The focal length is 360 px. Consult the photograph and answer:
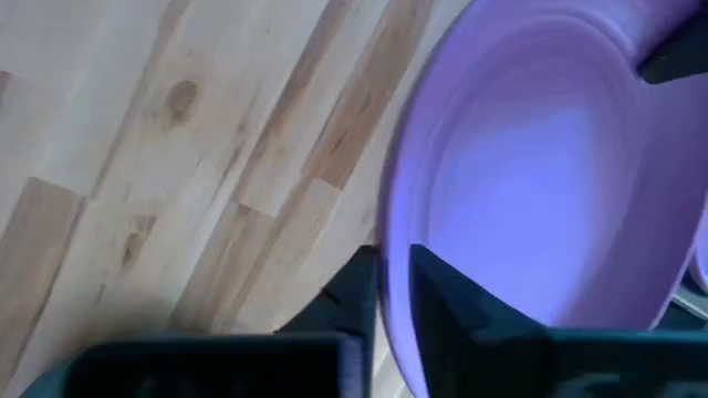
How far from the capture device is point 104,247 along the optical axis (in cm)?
28.8

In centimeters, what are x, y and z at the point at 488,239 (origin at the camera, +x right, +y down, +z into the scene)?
(5.4, 1.7, 15.1)

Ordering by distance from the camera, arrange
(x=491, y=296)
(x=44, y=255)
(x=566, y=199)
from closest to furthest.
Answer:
1. (x=491, y=296)
2. (x=566, y=199)
3. (x=44, y=255)

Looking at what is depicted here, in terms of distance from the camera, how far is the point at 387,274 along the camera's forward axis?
9.7 cm

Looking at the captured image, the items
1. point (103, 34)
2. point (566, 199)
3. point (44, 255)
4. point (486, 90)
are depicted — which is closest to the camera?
point (486, 90)

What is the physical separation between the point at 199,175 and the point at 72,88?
0.104 m

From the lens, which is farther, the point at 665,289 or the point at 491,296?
the point at 665,289

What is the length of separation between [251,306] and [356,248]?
114 millimetres

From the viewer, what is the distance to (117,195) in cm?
28.2

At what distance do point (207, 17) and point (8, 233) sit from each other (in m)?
0.221

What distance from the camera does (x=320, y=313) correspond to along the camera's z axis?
2.55 inches

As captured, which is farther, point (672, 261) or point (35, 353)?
point (35, 353)

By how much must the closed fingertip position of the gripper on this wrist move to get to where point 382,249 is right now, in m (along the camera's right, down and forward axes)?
(-0.005, -0.005, -0.011)

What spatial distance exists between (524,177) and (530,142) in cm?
1.5

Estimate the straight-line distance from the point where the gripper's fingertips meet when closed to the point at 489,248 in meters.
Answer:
0.061

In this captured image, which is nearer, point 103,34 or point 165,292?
point 103,34

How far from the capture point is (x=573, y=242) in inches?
6.93

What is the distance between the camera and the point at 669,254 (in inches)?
7.03

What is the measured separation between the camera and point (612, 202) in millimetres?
183

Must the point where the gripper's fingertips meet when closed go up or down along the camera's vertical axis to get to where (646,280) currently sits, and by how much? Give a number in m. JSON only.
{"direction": "down", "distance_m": 0.022}

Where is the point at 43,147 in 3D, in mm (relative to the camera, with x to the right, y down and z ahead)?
(-233, -38, 261)

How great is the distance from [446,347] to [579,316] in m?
0.144

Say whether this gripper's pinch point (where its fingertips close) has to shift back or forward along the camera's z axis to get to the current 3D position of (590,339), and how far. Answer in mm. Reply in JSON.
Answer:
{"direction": "back", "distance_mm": 73}

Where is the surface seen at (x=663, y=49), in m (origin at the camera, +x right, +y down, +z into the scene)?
(0.130, -0.065, 0.153)

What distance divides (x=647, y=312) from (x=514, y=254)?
0.077 meters

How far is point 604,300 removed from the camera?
0.593 feet

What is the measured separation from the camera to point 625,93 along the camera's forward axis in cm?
16.8
